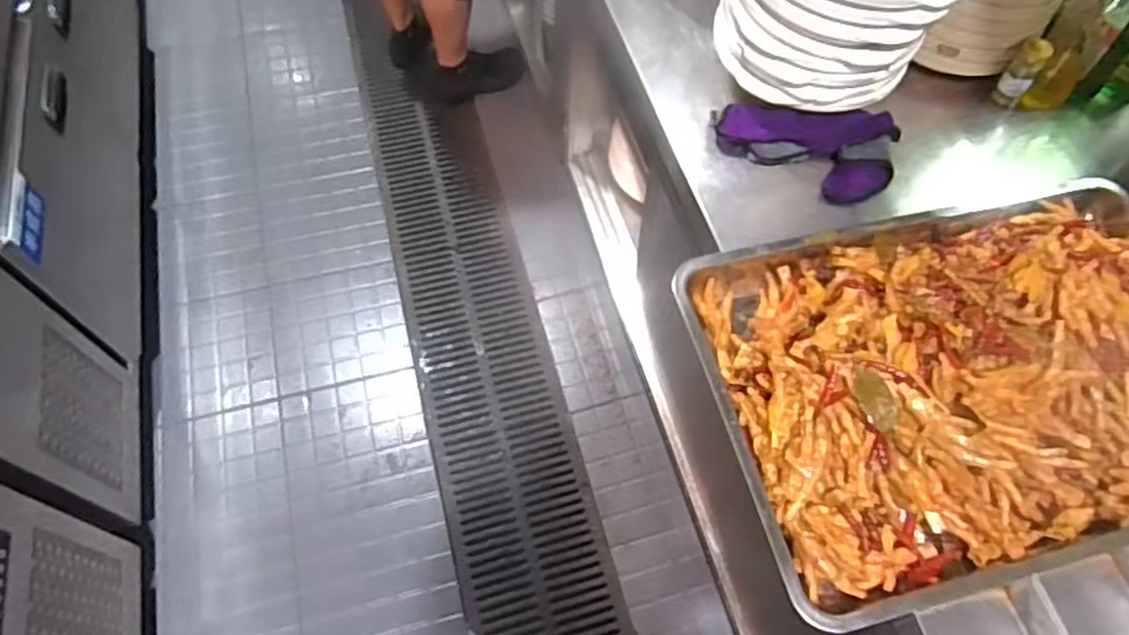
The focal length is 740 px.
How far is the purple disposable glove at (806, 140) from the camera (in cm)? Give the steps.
Opposite edges: (711, 123), (900, 138)
True span ≈ 24.0 cm
Apparent span = √((900 - 711)² + (138 - 123)²) = 190 px
Distance from the camera = focal length × true span / apparent span = 740 × 24.0 / 190 = 93.5 cm
